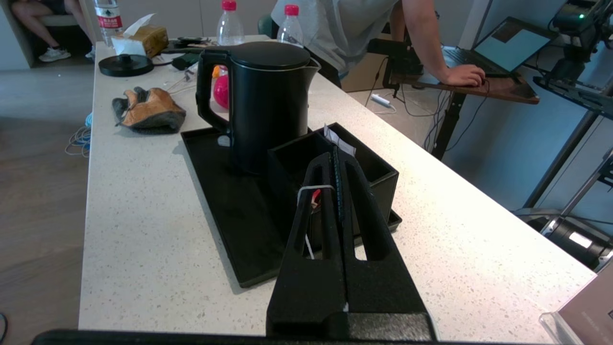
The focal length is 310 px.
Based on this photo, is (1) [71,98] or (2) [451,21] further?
(1) [71,98]

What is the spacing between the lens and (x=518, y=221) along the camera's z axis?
477mm

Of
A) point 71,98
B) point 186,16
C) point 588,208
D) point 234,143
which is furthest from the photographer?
point 71,98

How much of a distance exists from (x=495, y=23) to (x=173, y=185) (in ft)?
5.56

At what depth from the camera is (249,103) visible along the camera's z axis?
459 mm

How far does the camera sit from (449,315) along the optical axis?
34.9 cm

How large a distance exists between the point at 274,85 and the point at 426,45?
0.78 metres

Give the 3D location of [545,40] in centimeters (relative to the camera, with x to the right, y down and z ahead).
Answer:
(88.4, -49.1, 112.3)

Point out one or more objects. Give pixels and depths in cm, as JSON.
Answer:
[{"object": "kettle", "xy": [268, 100], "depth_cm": 45.0}]

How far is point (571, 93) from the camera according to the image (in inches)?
39.94

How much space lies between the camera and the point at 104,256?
0.39 metres

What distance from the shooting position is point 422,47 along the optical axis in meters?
1.01

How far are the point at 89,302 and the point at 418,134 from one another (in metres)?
2.24

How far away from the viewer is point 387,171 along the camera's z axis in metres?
0.39

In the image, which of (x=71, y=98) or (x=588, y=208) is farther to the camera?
(x=71, y=98)

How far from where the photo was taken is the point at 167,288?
0.36 meters

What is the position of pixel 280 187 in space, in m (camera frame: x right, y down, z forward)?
(-0.038, 0.021, 0.449)

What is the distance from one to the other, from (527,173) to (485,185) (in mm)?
234
